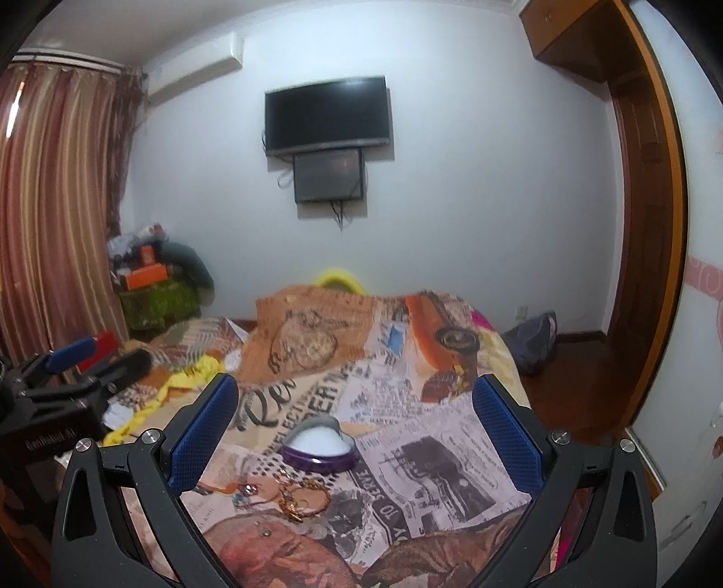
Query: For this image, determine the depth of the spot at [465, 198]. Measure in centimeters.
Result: About 146.7cm.
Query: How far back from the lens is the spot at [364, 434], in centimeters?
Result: About 40.6cm.
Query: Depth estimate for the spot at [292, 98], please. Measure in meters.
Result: About 1.321m.
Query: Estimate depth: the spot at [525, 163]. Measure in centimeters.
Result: About 133.3cm.
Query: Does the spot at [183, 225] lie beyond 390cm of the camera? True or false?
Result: False.
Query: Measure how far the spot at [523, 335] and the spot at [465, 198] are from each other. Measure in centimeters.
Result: About 87.8cm.
